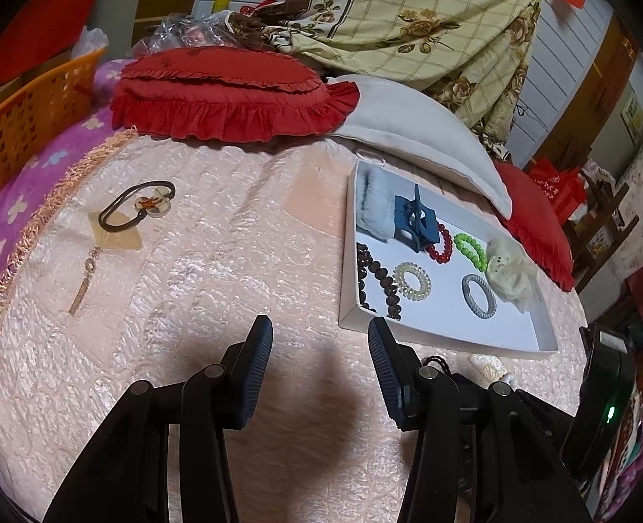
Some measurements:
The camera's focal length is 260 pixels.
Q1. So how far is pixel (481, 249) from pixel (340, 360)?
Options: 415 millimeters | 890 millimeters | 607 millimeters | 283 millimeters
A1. 283 millimeters

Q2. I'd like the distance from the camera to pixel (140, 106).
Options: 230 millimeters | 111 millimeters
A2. 230 millimeters

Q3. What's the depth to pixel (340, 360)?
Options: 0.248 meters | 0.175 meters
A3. 0.175 meters

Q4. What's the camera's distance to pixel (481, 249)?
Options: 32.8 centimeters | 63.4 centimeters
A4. 32.8 centimeters

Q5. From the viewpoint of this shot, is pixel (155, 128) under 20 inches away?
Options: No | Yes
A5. Yes

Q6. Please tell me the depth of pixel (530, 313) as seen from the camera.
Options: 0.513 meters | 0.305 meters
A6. 0.305 meters

